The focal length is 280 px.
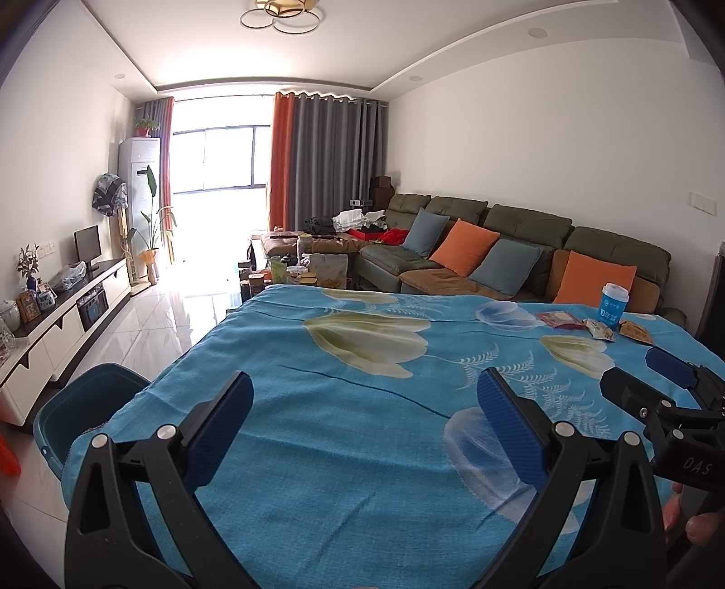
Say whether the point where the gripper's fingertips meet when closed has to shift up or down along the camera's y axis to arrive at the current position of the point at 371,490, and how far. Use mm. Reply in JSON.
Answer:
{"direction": "down", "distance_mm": 89}

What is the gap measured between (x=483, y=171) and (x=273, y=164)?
2.507 metres

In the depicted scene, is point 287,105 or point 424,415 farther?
point 287,105

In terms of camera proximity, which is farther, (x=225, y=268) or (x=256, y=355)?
(x=225, y=268)

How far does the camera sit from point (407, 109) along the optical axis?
9.923ft

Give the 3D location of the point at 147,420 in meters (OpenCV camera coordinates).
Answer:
(-0.177, 0.104, 0.156)

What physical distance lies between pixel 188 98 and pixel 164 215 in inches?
64.19

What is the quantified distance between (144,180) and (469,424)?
3.532 meters

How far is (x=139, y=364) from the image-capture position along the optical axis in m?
1.228

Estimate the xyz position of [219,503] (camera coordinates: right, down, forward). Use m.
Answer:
(-0.087, 0.127, 0.114)

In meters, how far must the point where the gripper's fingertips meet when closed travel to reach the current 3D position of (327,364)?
0.153

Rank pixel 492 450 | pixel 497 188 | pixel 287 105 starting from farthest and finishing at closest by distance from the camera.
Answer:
pixel 287 105, pixel 497 188, pixel 492 450

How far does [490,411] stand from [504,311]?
38.0cm

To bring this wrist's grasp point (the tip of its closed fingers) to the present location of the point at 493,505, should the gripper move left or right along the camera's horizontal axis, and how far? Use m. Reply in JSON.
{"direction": "right", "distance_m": 0.082}

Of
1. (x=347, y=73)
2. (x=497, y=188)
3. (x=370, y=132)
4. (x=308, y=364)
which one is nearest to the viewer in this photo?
(x=308, y=364)

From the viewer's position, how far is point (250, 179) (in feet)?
11.056

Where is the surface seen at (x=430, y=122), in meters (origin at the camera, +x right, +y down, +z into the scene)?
(0.737, -1.913, 2.654)

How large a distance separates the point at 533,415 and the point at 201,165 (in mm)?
4104

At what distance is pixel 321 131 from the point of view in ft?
10.631

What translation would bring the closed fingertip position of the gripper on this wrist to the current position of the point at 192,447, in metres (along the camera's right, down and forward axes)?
(-0.049, 0.010, -0.071)

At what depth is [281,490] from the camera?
5.29 inches

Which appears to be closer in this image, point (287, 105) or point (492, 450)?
point (492, 450)

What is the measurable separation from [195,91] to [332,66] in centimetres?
174.5

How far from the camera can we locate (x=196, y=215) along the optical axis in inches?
126.59

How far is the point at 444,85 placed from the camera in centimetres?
230.6

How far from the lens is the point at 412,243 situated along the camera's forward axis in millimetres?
2320

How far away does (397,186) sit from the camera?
350.6cm
